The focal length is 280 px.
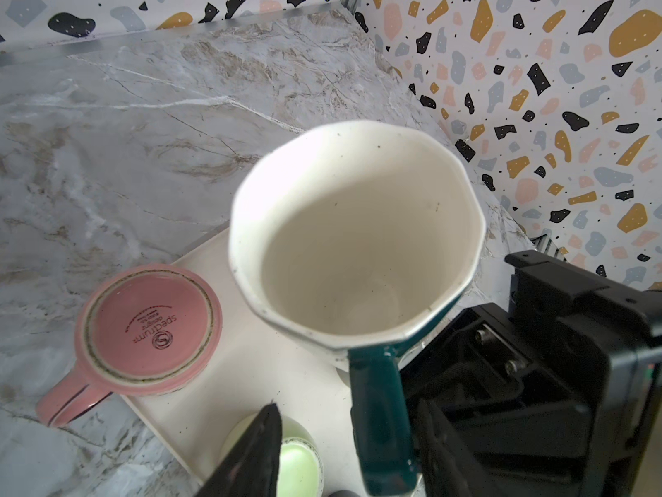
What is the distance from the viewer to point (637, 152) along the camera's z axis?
0.51m

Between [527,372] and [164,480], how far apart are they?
12.70 inches

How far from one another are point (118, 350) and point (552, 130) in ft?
2.58

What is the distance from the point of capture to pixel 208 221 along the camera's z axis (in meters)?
0.37

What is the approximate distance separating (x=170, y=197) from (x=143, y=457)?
0.847ft

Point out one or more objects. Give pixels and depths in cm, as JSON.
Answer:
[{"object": "pink mug", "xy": [148, 327], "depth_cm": 20.3}]

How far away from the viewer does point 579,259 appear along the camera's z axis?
2.163ft

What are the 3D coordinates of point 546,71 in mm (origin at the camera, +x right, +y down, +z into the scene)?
(433, -331, 540)

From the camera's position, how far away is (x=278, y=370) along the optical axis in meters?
0.33

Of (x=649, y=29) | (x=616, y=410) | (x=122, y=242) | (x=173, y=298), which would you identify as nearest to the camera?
(x=616, y=410)

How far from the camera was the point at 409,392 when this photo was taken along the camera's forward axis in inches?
4.93

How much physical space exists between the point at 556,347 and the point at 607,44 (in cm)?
67.0

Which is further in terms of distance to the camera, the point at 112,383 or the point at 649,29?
the point at 649,29

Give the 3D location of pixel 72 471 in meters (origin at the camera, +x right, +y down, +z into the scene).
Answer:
(-0.218, 0.176, 0.245)

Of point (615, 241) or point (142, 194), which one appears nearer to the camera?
point (142, 194)

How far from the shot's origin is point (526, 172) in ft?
2.11

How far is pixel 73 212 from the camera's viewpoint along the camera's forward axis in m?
0.32

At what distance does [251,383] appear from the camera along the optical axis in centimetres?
31.4
